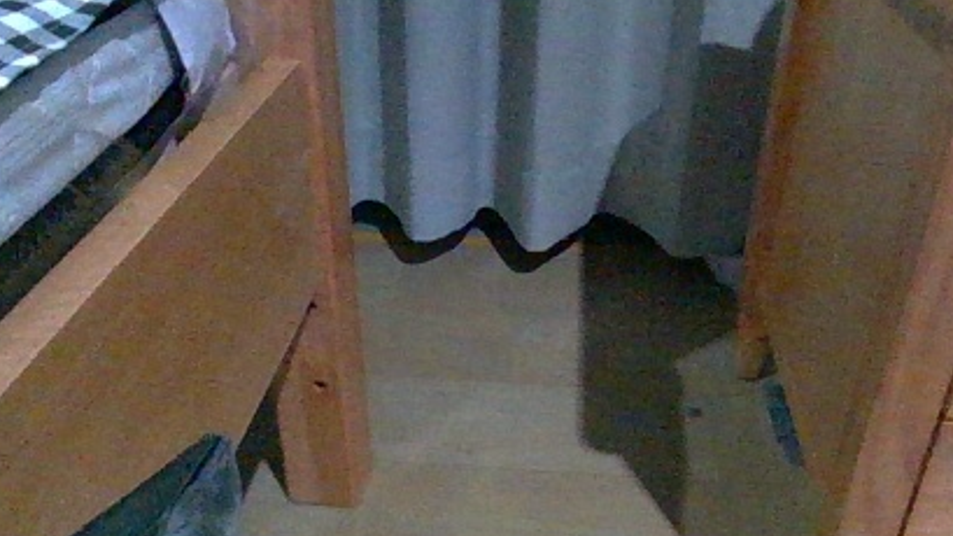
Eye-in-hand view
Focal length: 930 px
- fingertip advance needed to reach the nightstand near (895,199): 36.4 centimeters
- the nightstand near (895,199) horizontal offset from tool tip: 18.8 centimeters right
